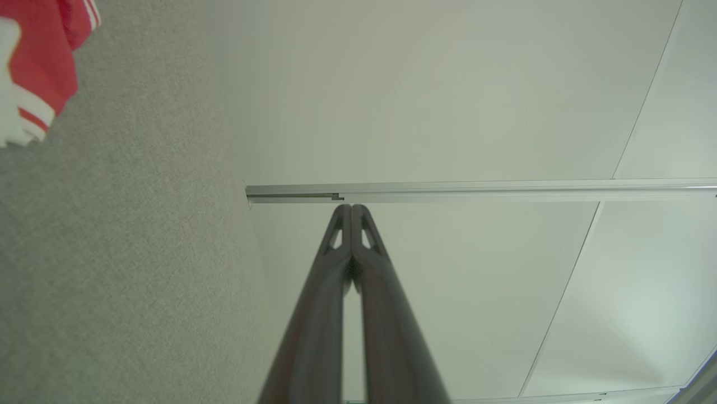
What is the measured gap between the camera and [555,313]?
848 millimetres

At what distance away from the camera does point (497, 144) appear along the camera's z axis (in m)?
0.644

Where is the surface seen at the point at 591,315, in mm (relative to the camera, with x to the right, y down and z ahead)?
(735, 381, 839)

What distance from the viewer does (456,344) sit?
35.77 inches

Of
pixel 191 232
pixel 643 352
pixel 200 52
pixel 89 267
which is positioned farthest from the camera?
pixel 643 352

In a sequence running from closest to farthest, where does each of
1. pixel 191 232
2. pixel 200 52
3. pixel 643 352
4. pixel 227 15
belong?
pixel 191 232, pixel 200 52, pixel 227 15, pixel 643 352

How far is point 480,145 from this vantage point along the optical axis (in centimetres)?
64.8

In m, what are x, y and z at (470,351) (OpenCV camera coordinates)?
(0.378, 0.534, 0.920)

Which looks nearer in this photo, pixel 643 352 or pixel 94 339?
pixel 94 339

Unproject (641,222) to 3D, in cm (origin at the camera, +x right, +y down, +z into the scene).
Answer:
(76.8, 7.6, 71.4)

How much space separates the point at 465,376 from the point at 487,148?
83.4cm

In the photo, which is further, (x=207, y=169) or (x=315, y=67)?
(x=315, y=67)

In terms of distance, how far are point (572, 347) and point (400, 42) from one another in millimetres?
1093

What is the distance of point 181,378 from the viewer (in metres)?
0.223

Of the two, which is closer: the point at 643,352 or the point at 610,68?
the point at 610,68

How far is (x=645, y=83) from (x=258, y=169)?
0.917m

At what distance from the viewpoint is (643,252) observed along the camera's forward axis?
74.7 centimetres

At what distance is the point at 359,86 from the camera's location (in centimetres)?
59.9

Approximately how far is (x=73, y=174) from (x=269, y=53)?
0.513 meters

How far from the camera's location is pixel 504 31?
548 millimetres

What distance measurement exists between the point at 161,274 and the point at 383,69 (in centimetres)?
54.1

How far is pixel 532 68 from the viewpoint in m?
0.578

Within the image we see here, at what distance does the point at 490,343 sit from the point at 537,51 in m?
0.868
